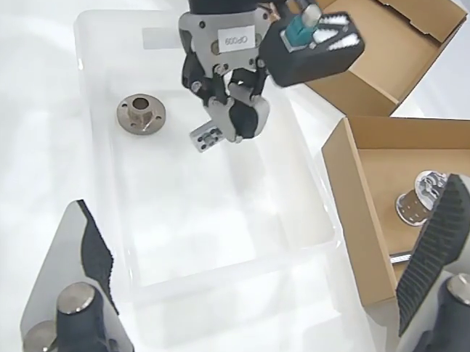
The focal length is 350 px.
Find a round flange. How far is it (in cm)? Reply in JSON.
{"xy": [142, 117], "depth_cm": 39.0}
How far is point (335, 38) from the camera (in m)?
0.229
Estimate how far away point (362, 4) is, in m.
0.654
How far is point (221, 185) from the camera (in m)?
0.388
